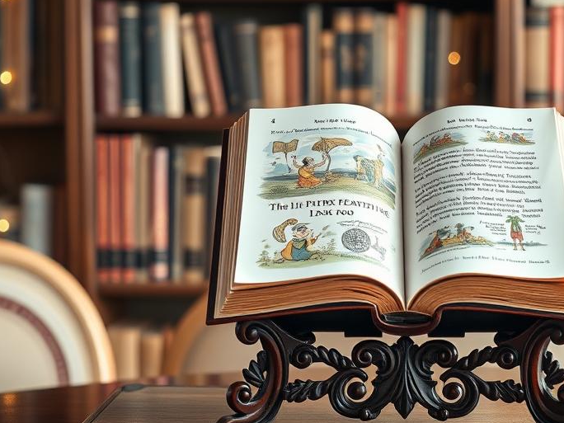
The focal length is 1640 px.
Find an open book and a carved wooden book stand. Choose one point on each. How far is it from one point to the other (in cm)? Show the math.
Open book: pixel (405, 213), depth ≈ 165.0 cm
Carved wooden book stand: pixel (404, 370), depth ≈ 159.5 cm
Offset in the image plane ≈ 15.5 cm
Depth offset = 165.0 - 159.5 = 5.5 cm
Straight-line distance = sqrt(offset in the image plane^2 + depth offset^2) = sqrt(15.5^2 + 5.5^2) = 16.4 cm
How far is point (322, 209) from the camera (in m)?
1.603
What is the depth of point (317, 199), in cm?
160.9
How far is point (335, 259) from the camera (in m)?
1.561
